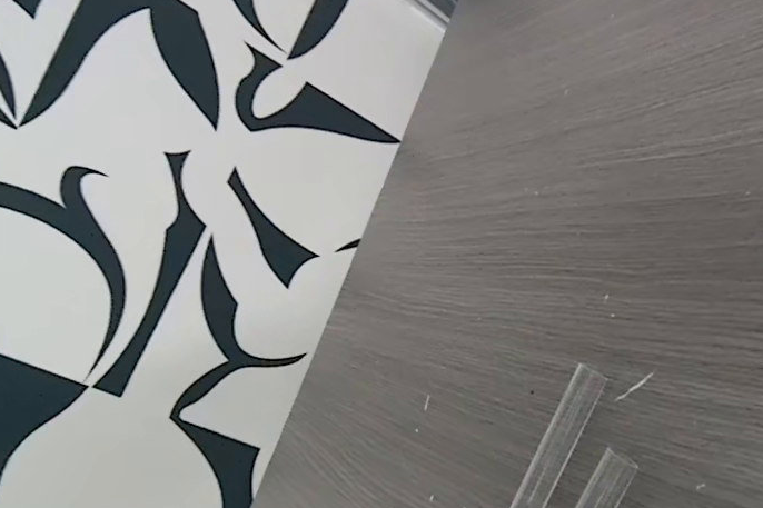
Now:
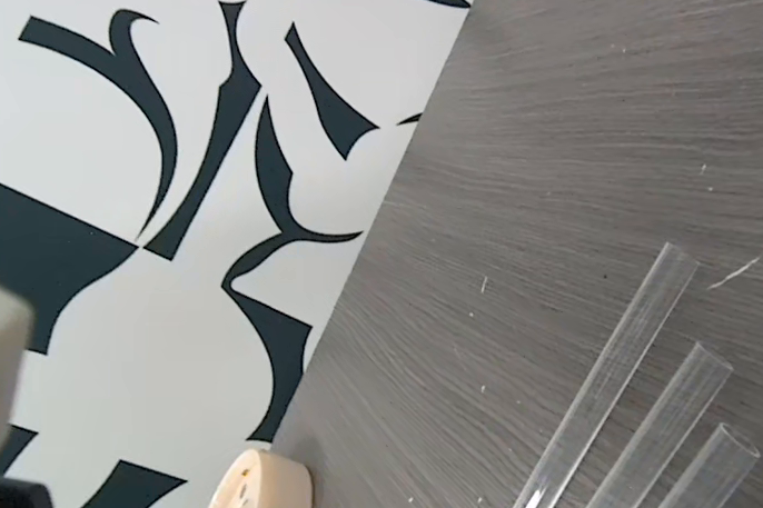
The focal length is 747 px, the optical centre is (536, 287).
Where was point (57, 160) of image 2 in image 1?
[8, 311]
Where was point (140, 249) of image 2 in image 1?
[90, 388]
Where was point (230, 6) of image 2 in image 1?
[175, 156]
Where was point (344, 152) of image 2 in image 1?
[286, 281]
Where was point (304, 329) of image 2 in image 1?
[252, 452]
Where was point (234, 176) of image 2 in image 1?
[180, 312]
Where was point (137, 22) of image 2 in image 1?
[87, 177]
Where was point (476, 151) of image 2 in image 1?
[412, 279]
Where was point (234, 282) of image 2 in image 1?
[182, 412]
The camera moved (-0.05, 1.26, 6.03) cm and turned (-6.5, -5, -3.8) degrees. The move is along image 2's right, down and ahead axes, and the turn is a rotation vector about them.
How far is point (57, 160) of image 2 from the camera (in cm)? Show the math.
In image 1: (8, 311)
Lens distortion: small, but non-square pixels can throw off triangulation
Depth by eye ≈ 59.1 cm
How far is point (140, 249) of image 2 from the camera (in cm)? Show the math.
In image 1: (90, 388)
Lens distortion: small
Corrected for the turn = (90, 388) rotated by (6.5, 5, 3.8) degrees = (174, 274)
Shift in x = 174 - 140 = 34 px
Pixels from centre = 174 - 536 = -362 px
Depth = (focal length · move right - pixels from centre · move ahead) / shift = (747 · (-0.05) - (-362) · 6.03) / 34 = (-37.35 - (-2182.86)) / 34 = 2145.51 / 34 = 63.1 cm
